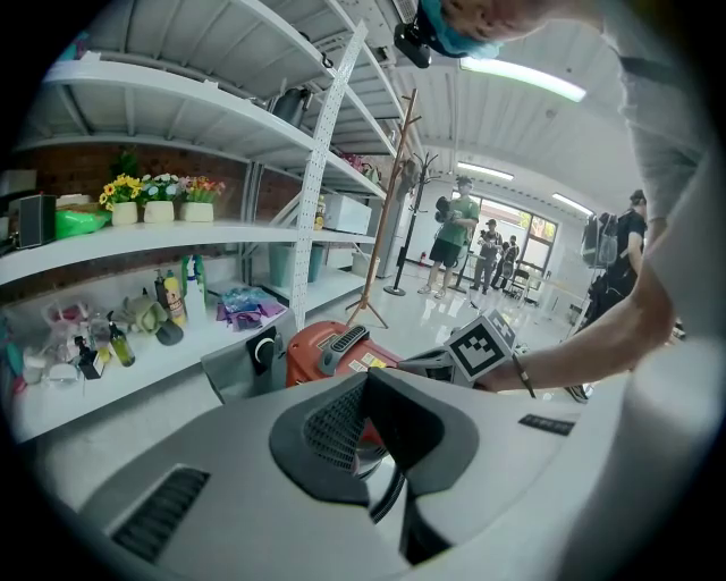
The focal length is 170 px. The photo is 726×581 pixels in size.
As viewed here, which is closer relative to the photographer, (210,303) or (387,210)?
(210,303)

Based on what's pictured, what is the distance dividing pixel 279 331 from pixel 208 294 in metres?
0.796

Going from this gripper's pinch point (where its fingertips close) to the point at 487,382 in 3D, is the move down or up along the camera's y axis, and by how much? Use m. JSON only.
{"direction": "down", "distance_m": 0.086}

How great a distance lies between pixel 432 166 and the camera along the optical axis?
379.5cm

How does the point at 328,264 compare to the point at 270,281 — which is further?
the point at 328,264

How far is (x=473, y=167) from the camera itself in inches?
106.31

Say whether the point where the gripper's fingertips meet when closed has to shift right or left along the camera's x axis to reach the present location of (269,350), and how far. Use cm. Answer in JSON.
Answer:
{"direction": "left", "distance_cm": 23.1}

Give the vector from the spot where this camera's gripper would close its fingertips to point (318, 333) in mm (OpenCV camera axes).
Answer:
(-113, 37, 252)

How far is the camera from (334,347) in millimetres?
287

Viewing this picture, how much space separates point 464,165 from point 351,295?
3.551 metres

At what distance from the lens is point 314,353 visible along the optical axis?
0.310 m

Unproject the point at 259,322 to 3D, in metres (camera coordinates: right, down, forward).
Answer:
(-0.486, 0.141, 0.700)

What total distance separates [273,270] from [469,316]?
2089 mm

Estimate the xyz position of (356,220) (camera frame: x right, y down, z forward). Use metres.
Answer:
(-0.075, -0.569, 1.305)

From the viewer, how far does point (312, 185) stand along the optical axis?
0.702m

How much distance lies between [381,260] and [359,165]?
1480 mm

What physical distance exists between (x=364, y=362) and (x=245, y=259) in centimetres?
117.4

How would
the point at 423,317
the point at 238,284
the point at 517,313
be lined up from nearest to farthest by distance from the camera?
the point at 238,284, the point at 423,317, the point at 517,313

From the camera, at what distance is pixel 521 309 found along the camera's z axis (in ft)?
9.730

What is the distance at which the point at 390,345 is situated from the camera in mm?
1093

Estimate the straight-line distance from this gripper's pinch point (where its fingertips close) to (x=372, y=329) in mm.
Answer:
1141

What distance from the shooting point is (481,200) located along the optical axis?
397.9cm

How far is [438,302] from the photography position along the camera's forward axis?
2.122 meters

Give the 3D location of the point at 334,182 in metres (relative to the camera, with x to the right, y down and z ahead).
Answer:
(-0.273, -0.934, 1.298)

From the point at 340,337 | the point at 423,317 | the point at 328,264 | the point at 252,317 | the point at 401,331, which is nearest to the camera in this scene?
the point at 340,337

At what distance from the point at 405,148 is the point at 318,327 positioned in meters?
3.809
